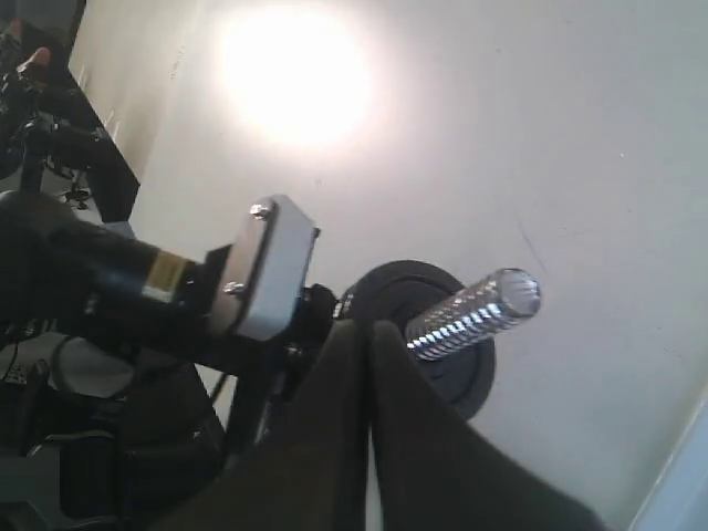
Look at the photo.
Out of point (505,385) and the bright glare at (292,71), the one further from the camera is the bright glare at (292,71).
Out of point (311,501) and point (175,301), the one further from the camera is point (175,301).
Out of point (655,399) and point (583,110), the one further from the camera is point (583,110).
Out of point (686,374) and point (331,104), the one further from the camera is point (331,104).
